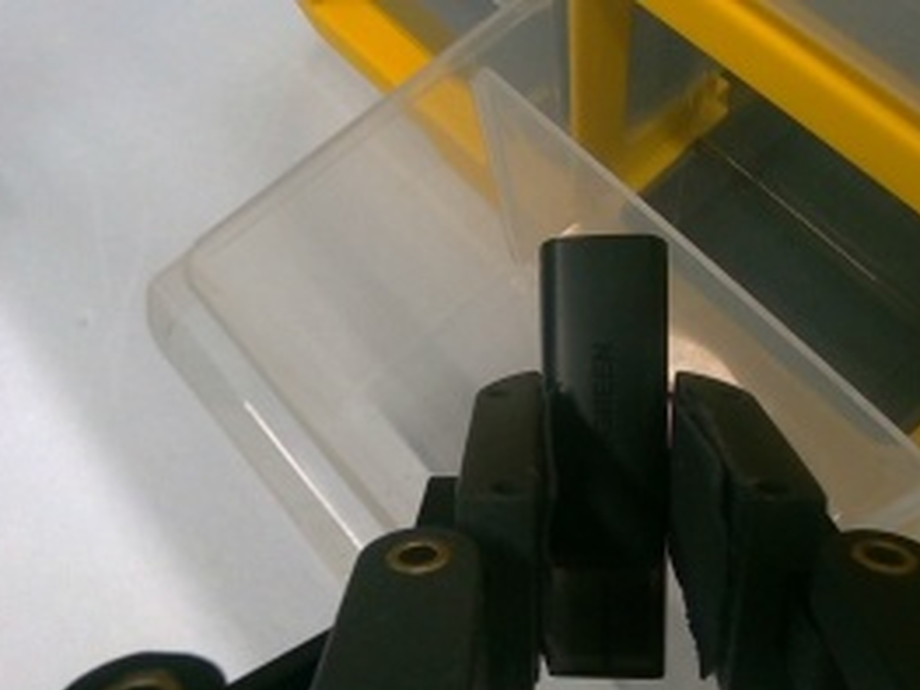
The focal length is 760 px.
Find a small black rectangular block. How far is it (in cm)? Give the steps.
Position in the image: (603, 457)
Endpoints: (603, 236), (603, 677)
Size in the image = 677 − 236 = 441 px
True size ≈ 5.4 cm
Depth = focal length × true size / size in the image = 760 × 5.4 / 441 = 9.3 cm
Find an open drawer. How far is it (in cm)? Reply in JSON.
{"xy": [386, 334], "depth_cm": 24.0}
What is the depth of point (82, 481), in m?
0.23
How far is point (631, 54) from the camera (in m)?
0.18
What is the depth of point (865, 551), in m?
0.07
